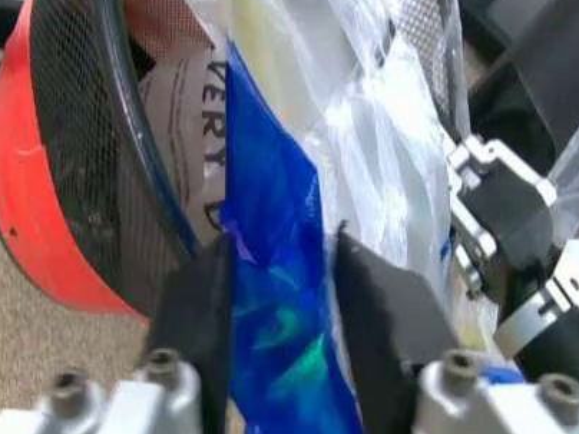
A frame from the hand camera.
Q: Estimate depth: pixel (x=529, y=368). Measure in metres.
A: Approximately 0.229 metres.
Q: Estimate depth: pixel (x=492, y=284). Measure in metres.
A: Approximately 0.237 metres.
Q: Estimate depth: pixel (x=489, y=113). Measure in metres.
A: Approximately 0.811 metres.
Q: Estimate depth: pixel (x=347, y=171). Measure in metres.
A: Approximately 0.257 metres.
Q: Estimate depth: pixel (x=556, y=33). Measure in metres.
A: Approximately 0.737 metres.
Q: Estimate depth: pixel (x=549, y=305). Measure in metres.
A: Approximately 0.223 metres.
